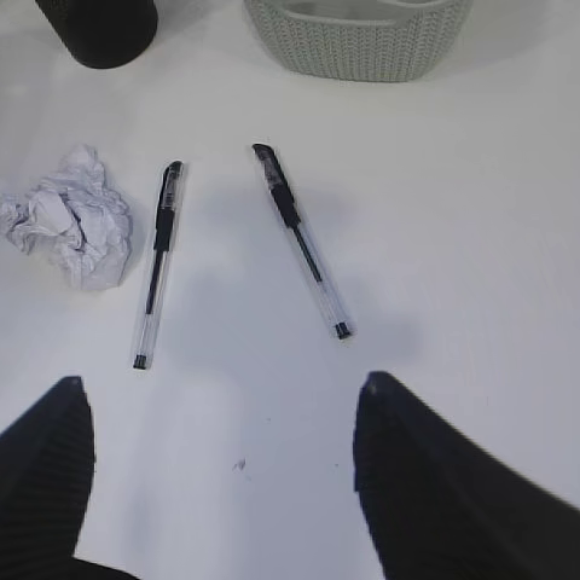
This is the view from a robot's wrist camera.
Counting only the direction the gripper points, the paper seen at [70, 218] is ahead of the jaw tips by 27.4 cm.
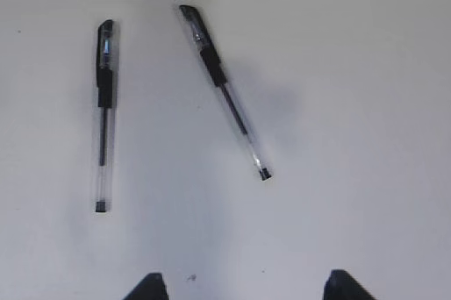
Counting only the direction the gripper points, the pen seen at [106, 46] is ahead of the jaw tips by 25.9 cm.
